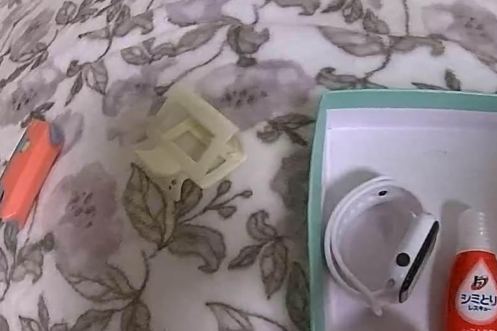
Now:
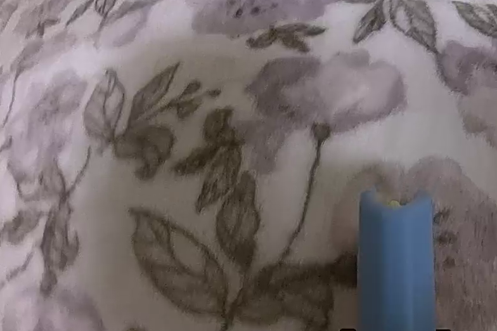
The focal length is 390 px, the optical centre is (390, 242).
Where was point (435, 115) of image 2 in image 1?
[94, 137]
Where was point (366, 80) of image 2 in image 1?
[66, 129]
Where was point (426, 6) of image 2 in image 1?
[106, 61]
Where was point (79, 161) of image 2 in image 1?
out of view
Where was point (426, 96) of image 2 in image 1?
[92, 127]
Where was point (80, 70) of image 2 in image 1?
out of view
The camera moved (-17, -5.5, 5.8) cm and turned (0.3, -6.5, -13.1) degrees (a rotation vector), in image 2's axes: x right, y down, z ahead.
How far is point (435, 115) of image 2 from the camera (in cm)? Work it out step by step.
Same point in image 1: (94, 137)
Lens distortion: too large to triangulate
Depth ~ 15.7 cm
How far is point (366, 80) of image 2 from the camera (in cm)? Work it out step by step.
Same point in image 1: (66, 129)
Lens distortion: too large to triangulate
Depth ~ 15.9 cm
